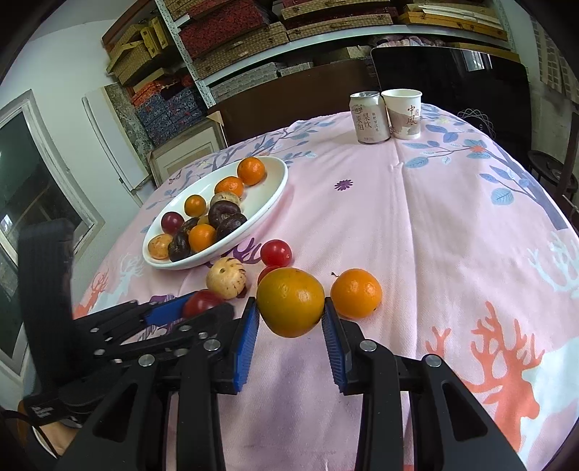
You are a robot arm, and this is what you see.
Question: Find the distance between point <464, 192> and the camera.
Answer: 7.3 in

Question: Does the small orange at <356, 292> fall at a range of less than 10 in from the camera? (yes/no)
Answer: yes

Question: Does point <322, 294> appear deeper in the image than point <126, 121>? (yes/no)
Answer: no

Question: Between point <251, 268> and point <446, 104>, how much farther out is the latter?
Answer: 18.4 in

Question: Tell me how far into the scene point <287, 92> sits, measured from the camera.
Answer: 36.6 in

